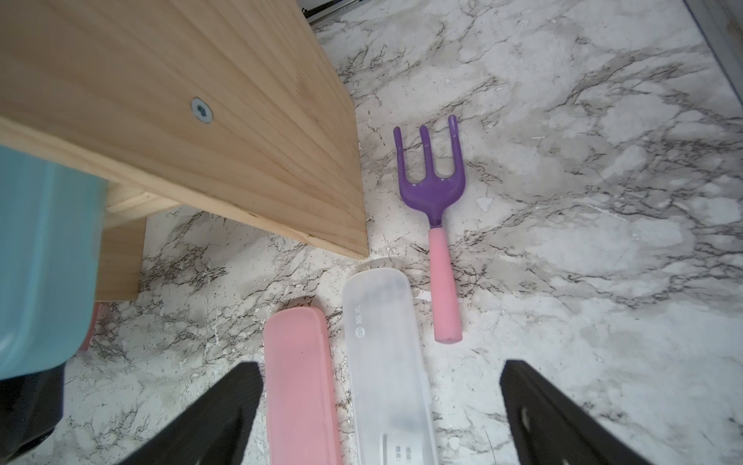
The lateral and vertical move bringing the gripper in line with the pink case at (x=300, y=394) is 83mm to the left and 180mm down.
The lateral and vertical move bringing the gripper in line with the frosted white case at (x=390, y=390) is 11mm to the right and 154mm down.
Relative to the end effector, the purple garden fork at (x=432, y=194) falls on the right.
The photo places the pink case at (x=300, y=394) at a depth of 276mm.
The gap from the gripper tips to the marble is around 247mm.
